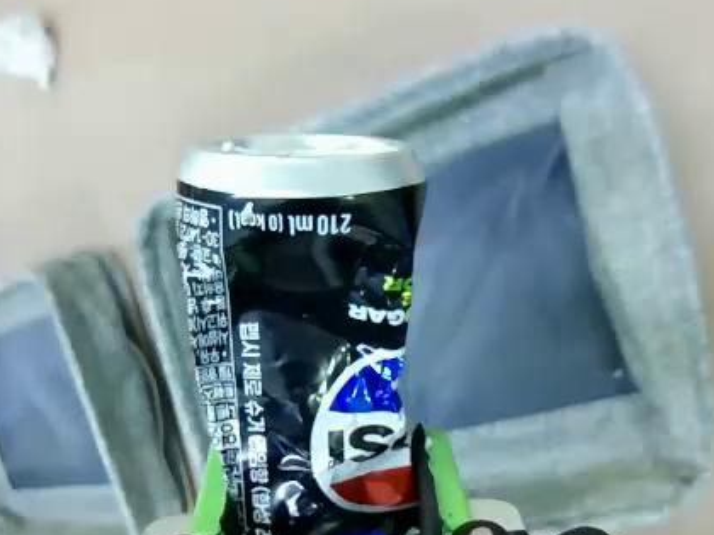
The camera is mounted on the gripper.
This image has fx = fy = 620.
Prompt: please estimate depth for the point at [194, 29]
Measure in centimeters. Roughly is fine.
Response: 39

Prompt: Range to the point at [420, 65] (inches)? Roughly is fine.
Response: 14

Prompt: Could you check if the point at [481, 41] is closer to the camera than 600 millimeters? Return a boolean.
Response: True

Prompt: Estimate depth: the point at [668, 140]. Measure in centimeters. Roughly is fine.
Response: 31

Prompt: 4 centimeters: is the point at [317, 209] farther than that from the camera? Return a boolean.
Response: True

